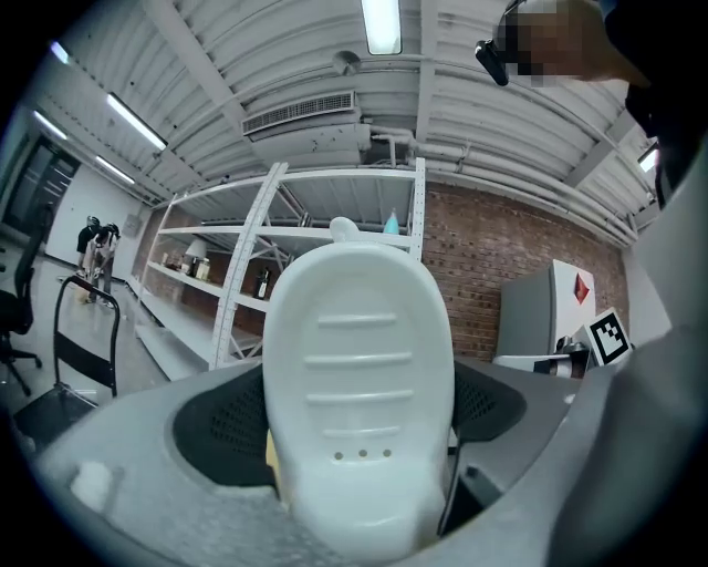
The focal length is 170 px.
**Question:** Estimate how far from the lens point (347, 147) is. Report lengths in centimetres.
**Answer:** 134.0

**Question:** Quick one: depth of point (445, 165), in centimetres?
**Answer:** 123.9

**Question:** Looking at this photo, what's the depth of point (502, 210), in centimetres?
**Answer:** 130.6

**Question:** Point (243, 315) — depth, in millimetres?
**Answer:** 1513

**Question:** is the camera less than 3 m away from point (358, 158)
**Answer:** yes

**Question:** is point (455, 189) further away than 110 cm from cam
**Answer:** yes

